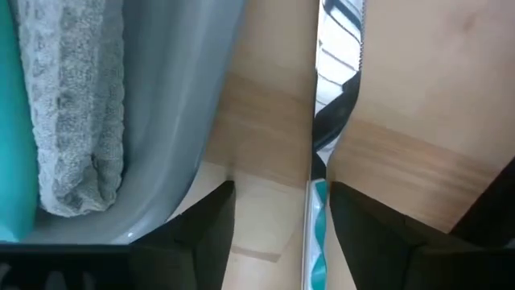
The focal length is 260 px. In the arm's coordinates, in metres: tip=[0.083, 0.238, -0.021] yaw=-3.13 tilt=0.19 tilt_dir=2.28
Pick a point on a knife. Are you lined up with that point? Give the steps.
Knife: at (323, 200)
Where the gripper would land: (283, 190)
Gap right in the image ~ 0.013 m
Gap up in the image ~ 0.003 m
Image right, in the arm's axes = (cos(yaw), sin(yaw)) = (cos(-3.13), sin(-3.13)) = (-1.000, -0.012)
Image up, in the arm's axes = (-sin(yaw), cos(yaw)) = (0.012, -1.000)
Move = gap right * image right + gap up * image up = 0.013 * (-1.000, -0.012) + 0.003 * (0.012, -1.000) = (-0.013, -0.003) m
New position = tip + move = (0.083, 0.238) + (-0.013, -0.003) = (0.070, 0.235) m
Length of the move = sqrt((-0.013)**2 + (-0.003)**2) = 0.013 m
Lined up (within 0.02 m)? 0.013 < 0.02, so yes
